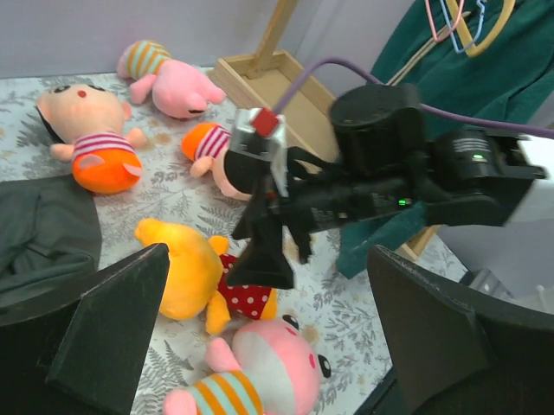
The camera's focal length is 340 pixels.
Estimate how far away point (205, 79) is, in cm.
60.4
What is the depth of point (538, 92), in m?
0.366
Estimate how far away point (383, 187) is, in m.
0.295
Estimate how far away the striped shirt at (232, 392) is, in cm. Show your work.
Real size ≈ 6.7 cm
Edge pixels: (190, 392), (256, 392)
Size in pixels = 256 − 190 = 66 px
Distance from the camera = focal length × real size ÷ size in pixels = 340 × 6.7 ÷ 66 = 34.5 cm
